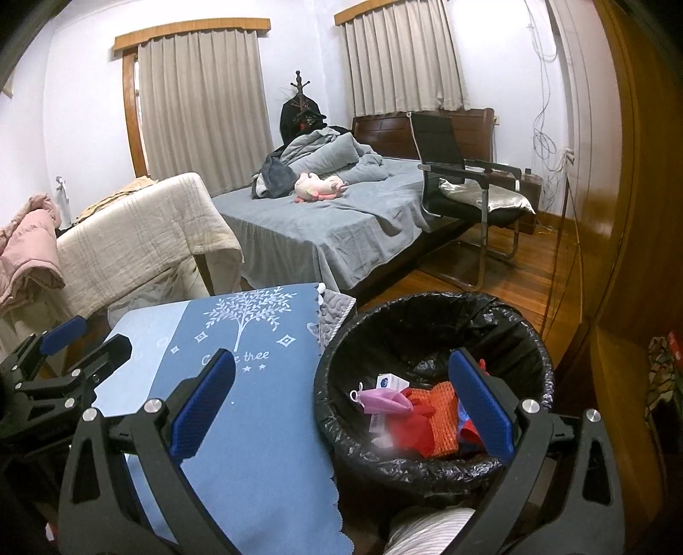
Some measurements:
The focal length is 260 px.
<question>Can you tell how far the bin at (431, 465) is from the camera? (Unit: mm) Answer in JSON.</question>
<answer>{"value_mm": 197}</answer>
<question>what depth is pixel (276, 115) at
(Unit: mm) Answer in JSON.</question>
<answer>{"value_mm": 2668}</answer>
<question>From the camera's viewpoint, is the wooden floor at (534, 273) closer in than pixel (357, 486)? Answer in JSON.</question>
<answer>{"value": false}</answer>
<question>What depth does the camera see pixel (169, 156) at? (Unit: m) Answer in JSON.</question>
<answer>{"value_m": 1.972}</answer>
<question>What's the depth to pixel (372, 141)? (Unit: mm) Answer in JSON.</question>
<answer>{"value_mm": 2859}</answer>
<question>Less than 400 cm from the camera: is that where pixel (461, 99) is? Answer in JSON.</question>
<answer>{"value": true}</answer>
